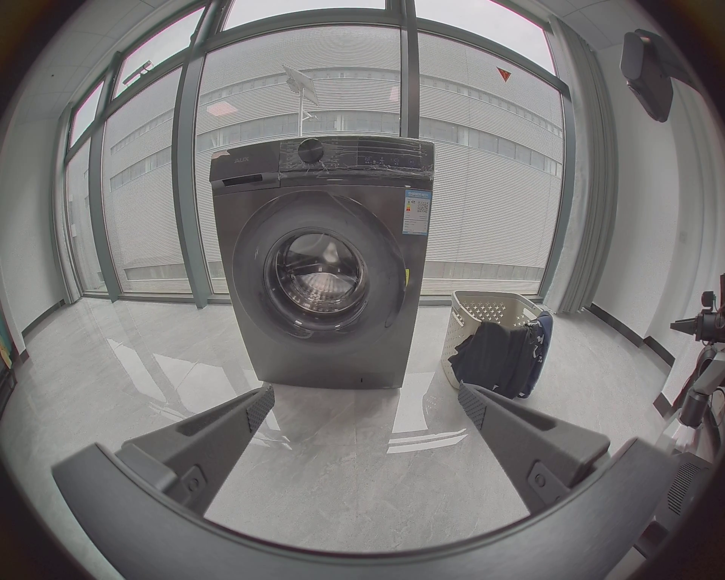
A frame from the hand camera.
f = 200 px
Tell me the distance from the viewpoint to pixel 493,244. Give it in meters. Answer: 1.30
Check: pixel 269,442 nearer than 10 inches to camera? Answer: No
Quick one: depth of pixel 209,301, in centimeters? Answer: 130
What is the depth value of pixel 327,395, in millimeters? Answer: 695
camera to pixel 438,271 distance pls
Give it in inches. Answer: 54
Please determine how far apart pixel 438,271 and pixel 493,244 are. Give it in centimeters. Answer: 49
